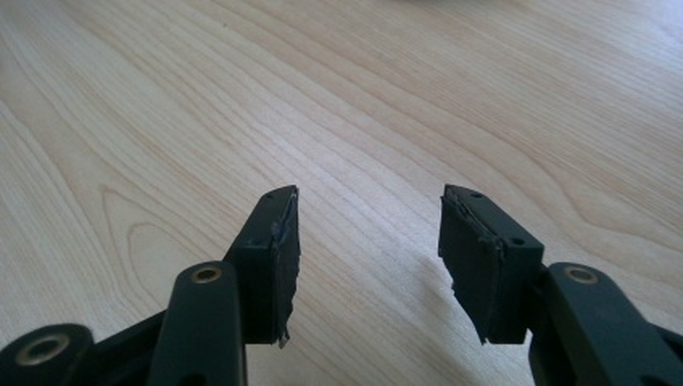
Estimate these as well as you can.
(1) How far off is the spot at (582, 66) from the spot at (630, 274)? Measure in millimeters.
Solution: About 96 mm, straight-line.
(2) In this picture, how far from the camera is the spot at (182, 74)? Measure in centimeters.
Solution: Depth: 19.6 cm.
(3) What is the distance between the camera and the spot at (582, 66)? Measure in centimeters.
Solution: Estimated at 16.1 cm.
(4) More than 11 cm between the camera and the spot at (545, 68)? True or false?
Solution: true
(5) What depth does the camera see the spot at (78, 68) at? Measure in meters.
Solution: Somewhere near 0.212 m.
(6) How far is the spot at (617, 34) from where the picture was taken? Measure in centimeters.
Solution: It's 16.6 cm away.
